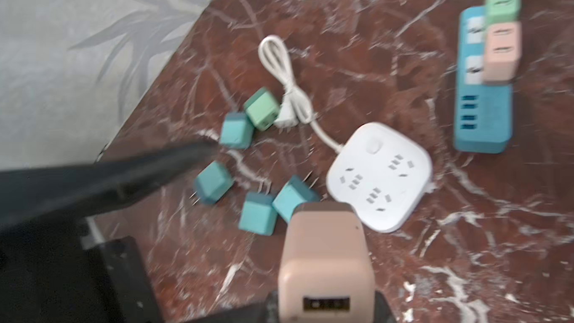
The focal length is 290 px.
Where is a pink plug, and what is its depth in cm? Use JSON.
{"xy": [324, 257], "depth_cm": 7.6}
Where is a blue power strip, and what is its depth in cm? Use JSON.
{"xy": [484, 118], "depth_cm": 29.4}
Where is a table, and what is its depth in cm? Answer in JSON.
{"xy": [519, 280], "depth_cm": 26.5}
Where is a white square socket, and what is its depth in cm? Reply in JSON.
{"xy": [381, 174], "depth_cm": 31.6}
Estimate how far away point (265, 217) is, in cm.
35.7
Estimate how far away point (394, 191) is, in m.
0.305
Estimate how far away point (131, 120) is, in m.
0.571
